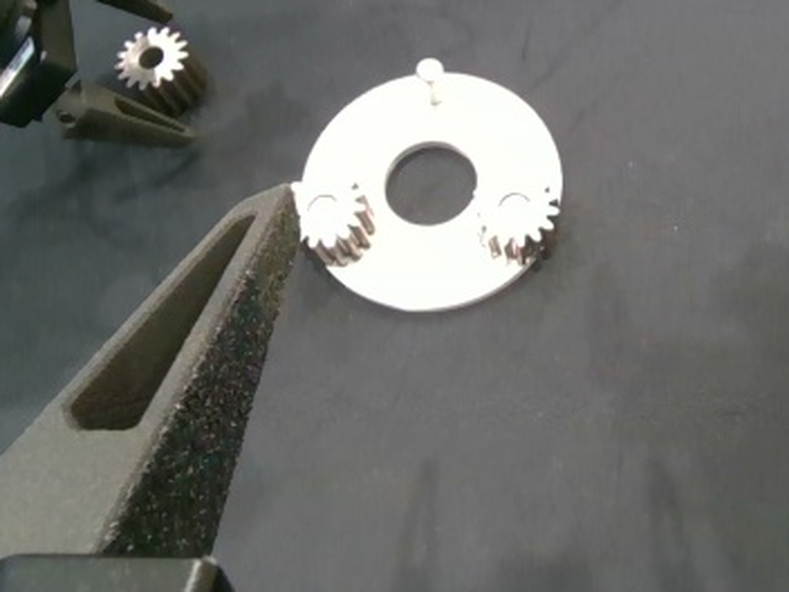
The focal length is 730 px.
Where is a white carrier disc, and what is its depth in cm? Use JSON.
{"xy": [429, 263], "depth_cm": 36.7}
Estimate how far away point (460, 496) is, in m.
0.329
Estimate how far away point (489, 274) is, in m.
0.363
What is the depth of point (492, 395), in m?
0.346
